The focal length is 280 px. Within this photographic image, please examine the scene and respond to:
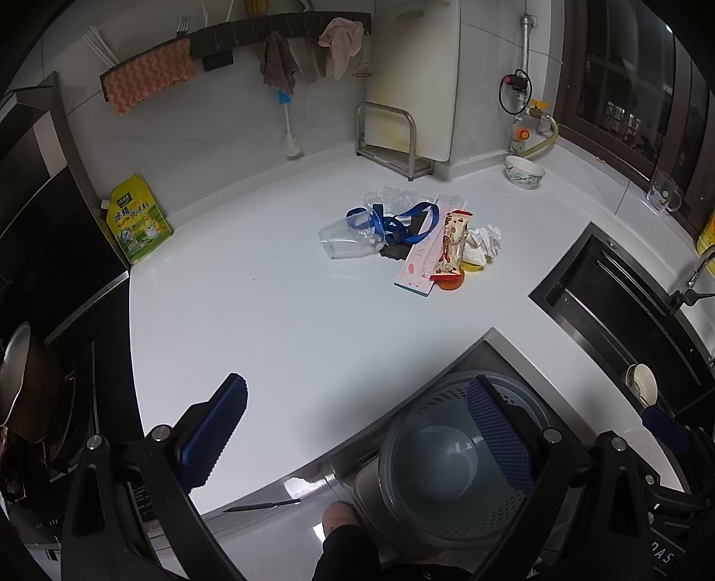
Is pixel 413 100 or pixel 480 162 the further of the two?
pixel 480 162

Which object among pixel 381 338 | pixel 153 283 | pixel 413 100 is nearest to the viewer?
pixel 381 338

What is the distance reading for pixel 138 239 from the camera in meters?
0.452

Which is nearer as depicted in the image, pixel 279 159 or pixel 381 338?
pixel 381 338

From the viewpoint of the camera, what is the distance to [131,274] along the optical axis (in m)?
0.445

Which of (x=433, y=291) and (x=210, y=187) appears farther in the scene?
(x=210, y=187)

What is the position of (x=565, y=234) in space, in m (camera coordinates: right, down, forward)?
(0.468, -0.145, 0.472)

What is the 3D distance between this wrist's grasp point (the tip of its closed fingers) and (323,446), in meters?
0.179

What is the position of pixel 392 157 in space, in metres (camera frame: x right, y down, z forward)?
(0.089, -0.365, 0.633)

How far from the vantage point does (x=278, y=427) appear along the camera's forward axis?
27.1 cm

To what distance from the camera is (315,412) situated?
0.282m

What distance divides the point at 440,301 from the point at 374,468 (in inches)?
15.38

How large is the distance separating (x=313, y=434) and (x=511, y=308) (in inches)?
12.47

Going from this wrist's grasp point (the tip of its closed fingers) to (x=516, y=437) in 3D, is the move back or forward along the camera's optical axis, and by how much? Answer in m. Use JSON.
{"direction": "back", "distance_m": 0.063}

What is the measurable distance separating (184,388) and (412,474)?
47.6cm

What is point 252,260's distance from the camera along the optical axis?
0.440m

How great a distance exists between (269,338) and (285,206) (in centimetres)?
32.3

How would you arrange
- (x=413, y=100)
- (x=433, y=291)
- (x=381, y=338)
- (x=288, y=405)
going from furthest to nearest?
(x=413, y=100), (x=433, y=291), (x=381, y=338), (x=288, y=405)

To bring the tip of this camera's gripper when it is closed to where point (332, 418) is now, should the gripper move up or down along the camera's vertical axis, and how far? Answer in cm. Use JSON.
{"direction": "down", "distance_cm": 9.5}

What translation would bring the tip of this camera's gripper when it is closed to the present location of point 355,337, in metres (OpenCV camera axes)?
(-0.003, 0.013, 0.211)

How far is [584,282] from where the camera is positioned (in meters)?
0.556

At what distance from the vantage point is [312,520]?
752 millimetres

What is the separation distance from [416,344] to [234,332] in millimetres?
244

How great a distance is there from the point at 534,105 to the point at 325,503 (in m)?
1.448

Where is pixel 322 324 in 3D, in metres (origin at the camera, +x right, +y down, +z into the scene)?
(-0.046, 0.032, 0.355)

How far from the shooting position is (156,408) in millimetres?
274

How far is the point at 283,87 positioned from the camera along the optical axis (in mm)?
390
